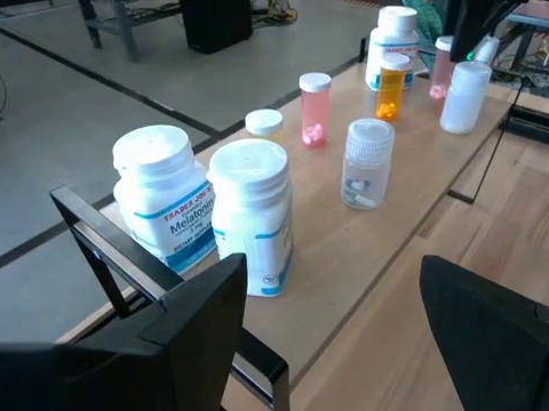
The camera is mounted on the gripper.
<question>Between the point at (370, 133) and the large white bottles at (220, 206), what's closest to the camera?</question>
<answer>The large white bottles at (220, 206) is closest.</answer>
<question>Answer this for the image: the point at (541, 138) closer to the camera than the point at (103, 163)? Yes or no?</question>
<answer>yes</answer>
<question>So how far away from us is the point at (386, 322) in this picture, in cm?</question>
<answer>About 37 cm from the camera.</answer>
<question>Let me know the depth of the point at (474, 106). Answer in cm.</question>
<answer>The depth is 33 cm.</answer>
